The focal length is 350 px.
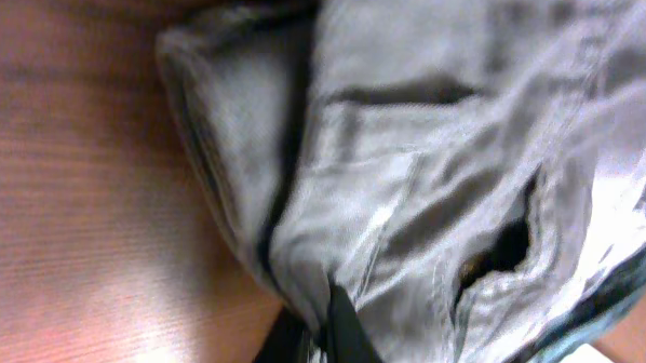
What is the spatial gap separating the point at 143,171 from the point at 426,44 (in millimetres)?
76

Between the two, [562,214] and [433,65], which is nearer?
[433,65]

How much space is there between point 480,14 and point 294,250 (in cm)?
8.7

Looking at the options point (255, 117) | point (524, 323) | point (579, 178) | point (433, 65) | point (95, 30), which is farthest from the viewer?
point (524, 323)

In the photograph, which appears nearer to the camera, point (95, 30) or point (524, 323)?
point (95, 30)

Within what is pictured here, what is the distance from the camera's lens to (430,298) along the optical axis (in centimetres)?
15.7

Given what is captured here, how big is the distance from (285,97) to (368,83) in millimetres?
24

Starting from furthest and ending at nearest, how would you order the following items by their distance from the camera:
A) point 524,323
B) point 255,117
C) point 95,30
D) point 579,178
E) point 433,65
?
point 524,323 > point 579,178 > point 433,65 > point 255,117 > point 95,30

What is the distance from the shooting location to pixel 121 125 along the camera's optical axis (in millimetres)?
60

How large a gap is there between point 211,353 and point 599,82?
21.9cm

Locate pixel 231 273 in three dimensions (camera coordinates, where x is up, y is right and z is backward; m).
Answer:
(-0.024, -0.024, -0.093)

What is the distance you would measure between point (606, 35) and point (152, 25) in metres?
0.198

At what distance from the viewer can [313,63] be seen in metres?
0.075

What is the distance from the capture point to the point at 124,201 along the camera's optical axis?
2.64 inches

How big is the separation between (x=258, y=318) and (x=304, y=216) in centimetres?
4.1

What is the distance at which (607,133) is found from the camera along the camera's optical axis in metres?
0.210

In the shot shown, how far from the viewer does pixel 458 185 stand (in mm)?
137

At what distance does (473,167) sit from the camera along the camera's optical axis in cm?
13.8

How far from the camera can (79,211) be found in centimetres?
6.3

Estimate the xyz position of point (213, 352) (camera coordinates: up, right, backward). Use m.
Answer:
(-0.051, -0.033, -0.104)

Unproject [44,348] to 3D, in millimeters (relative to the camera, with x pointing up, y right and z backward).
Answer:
(-35, -58, -72)

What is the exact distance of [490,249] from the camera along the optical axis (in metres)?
0.185

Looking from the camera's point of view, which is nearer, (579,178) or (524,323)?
(579,178)
